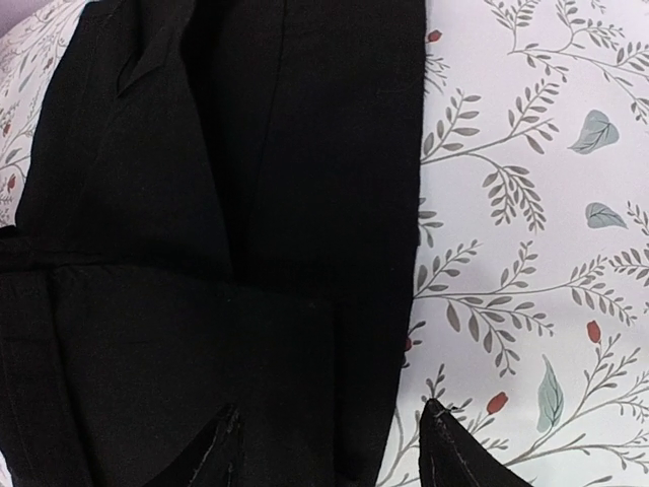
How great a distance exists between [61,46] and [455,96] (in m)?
0.324

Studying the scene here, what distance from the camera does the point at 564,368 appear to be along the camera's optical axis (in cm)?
11.0

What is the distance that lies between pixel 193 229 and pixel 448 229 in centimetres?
10.1

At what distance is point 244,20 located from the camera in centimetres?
15.1

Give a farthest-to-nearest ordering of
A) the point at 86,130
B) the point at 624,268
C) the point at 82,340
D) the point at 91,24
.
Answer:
1. the point at 91,24
2. the point at 86,130
3. the point at 82,340
4. the point at 624,268

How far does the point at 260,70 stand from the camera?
146mm

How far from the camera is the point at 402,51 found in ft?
0.442

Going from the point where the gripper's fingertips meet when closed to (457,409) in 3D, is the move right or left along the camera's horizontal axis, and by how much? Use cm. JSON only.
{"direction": "right", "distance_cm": 5.0}

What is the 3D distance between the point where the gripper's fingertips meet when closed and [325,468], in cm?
4.3

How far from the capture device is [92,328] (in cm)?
13.5

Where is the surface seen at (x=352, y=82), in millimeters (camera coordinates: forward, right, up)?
(137, 11, 68)

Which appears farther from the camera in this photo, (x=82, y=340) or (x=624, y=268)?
(x=82, y=340)

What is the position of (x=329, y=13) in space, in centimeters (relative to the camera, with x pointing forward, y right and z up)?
(14.3, 0.1, 11.1)

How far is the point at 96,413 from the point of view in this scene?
13.1cm

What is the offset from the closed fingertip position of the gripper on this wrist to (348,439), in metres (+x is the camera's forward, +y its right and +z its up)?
(0.026, 0.007, -0.024)

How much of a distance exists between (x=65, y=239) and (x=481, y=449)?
0.204 m

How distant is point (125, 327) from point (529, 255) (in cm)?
17.2

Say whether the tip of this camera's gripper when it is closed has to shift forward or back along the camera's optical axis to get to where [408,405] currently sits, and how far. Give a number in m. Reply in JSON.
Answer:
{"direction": "forward", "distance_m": 0.028}

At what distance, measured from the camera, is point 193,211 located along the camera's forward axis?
0.133 metres

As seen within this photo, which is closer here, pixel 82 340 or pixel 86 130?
pixel 82 340

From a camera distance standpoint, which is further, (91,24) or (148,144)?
(91,24)

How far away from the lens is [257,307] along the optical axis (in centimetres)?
12.5

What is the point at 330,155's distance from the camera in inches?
5.28

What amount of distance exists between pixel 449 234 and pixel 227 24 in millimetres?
150

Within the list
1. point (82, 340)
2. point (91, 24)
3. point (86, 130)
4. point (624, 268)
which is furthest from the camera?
point (91, 24)

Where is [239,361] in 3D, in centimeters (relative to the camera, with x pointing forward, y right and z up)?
(12.4, -3.3, -4.6)
